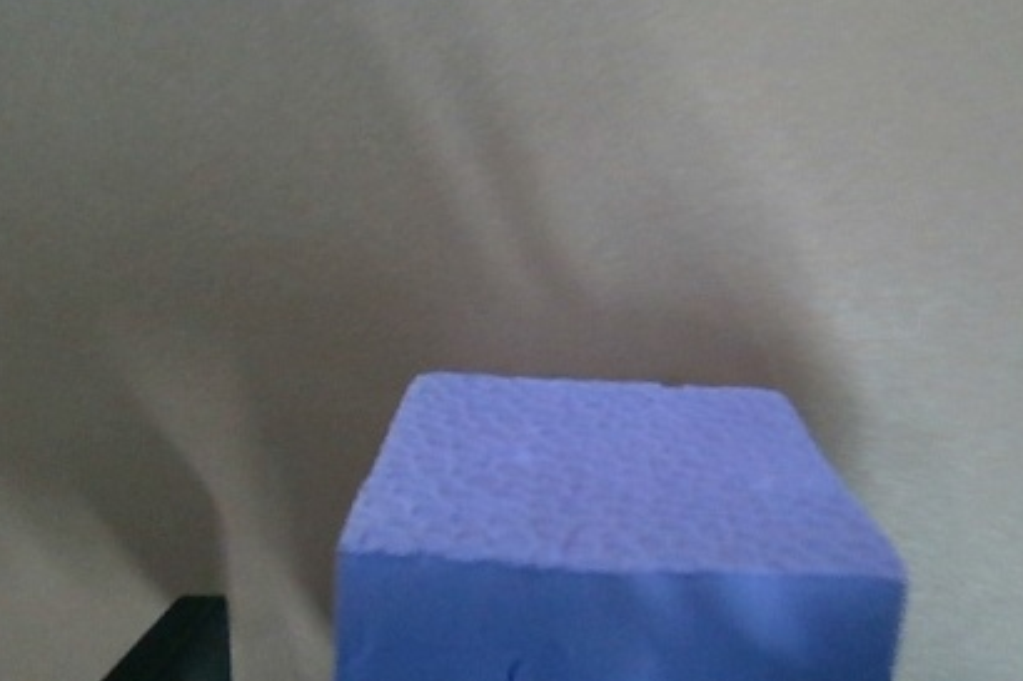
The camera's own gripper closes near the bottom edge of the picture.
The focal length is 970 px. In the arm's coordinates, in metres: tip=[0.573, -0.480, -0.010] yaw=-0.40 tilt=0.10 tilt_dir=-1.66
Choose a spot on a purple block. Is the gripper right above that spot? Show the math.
Purple block: at (605, 652)
Spot straight below the gripper: (516, 655)
Offset right in the image ≈ 0.012 m
Offset up in the image ≈ 0.038 m
Image right, in the arm's axes = (cos(yaw), sin(yaw)) = (cos(-0.40), sin(-0.40)) = (0.921, -0.389)
Image up, in the arm's axes = (-sin(yaw), cos(yaw)) = (0.389, 0.921)
Move = offset right × image right + offset up × image up = 0.012 × (0.921, -0.389) + 0.038 × (0.389, 0.921) = (0.026, 0.030) m
Goal = tip + move = (0.573, -0.480) + (0.026, 0.030) = (0.599, -0.450) m
Distance to move = √(0.026² + 0.030²) = 0.040 m
Lined up (within 0.02 m)? 0.040 ≥ 0.02, so no
